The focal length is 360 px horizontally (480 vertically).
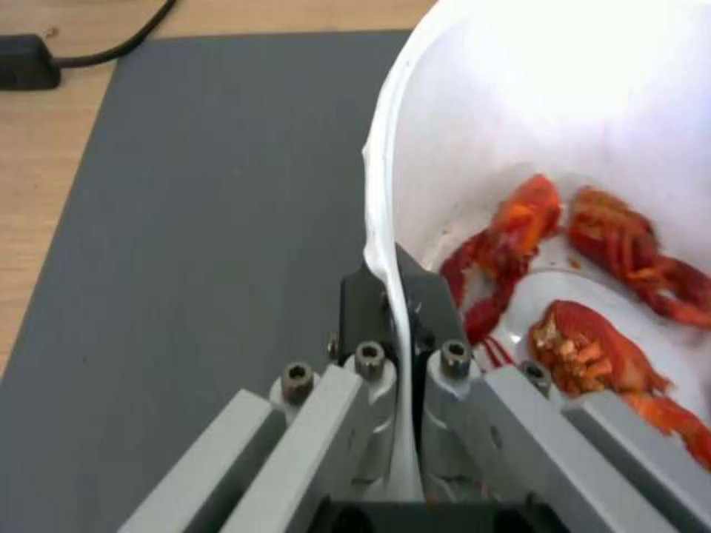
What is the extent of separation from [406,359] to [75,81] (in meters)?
0.316

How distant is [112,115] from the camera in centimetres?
26.3

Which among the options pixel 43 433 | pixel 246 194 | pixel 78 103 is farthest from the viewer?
pixel 78 103

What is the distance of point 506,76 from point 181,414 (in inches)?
8.17

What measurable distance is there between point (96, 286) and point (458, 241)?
0.209 metres

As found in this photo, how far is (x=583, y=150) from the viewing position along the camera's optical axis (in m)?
0.199

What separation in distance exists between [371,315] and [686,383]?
7.05 inches

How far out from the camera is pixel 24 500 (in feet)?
0.530

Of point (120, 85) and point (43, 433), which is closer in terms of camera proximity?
point (43, 433)

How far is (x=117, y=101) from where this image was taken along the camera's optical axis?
27.0 cm

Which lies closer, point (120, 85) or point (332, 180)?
point (332, 180)

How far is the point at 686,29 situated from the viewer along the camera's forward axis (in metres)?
0.161

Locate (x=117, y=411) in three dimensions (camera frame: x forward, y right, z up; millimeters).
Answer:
(178, -118, -54)

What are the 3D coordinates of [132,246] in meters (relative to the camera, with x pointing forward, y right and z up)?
(0.217, -0.134, 0.009)

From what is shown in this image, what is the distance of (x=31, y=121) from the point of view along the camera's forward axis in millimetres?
261

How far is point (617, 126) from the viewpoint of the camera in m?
0.190

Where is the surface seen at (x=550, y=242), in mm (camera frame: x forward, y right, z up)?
(210, 115, 11)

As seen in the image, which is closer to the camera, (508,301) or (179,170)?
(508,301)

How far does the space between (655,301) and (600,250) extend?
3.2cm

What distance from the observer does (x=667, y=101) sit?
0.177 meters

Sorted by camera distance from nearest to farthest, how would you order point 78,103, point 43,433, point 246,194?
point 43,433 → point 246,194 → point 78,103

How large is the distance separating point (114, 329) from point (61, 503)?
6.4cm

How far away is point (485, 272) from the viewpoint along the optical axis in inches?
7.92
